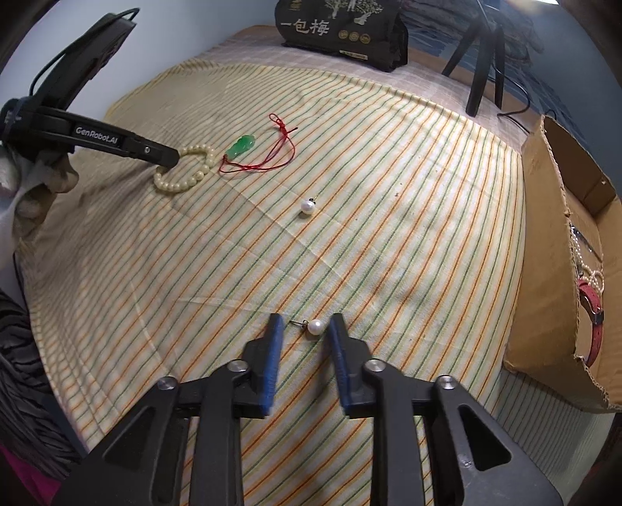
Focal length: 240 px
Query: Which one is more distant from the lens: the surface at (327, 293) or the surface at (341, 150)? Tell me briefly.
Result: The surface at (341, 150) is the more distant one.
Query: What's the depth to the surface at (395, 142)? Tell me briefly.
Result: It's roughly 17.5 cm from the lens.
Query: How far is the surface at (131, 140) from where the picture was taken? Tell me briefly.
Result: Around 12.1 cm.
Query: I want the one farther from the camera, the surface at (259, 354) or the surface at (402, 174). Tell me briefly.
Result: The surface at (402, 174) is the farther one.
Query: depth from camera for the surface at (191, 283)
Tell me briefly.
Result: Estimated at 13.9 cm.
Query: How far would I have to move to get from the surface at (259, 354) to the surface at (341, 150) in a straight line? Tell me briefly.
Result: Roughly 15.8 cm.
